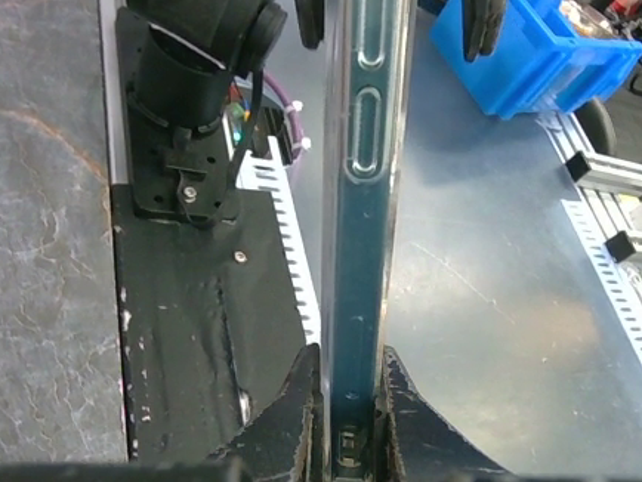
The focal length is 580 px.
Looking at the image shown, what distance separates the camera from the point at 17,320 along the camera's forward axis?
31.3 centimetres

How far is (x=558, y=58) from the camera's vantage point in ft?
1.92

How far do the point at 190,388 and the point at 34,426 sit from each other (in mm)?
79

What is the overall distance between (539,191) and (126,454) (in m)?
0.49

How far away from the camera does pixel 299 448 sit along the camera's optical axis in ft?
0.27

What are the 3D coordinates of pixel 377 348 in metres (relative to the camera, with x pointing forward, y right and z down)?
(0.096, 0.010, 0.018)

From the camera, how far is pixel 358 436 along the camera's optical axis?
0.09 m

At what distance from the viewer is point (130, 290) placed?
350 mm

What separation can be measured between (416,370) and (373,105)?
13.80 inches

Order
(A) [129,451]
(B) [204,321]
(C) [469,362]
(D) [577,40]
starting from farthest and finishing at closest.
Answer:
(D) [577,40]
(C) [469,362]
(B) [204,321]
(A) [129,451]

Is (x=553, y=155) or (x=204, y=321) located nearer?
(x=204, y=321)

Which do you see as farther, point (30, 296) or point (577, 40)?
point (577, 40)

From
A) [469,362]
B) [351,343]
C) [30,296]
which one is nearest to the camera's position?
[351,343]

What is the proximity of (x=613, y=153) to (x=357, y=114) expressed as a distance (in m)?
0.85

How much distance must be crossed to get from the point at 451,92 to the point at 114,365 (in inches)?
18.98

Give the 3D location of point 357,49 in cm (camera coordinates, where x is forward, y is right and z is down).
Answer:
(7.6, 0.5, -2.4)

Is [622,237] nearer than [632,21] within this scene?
Yes

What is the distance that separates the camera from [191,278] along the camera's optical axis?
1.215ft

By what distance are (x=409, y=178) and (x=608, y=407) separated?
266 millimetres

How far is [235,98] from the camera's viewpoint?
0.48 meters

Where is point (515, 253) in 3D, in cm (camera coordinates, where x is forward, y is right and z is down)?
(53.5, 18.3, 1.2)

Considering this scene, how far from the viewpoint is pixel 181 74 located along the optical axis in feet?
1.25

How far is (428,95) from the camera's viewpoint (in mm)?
625
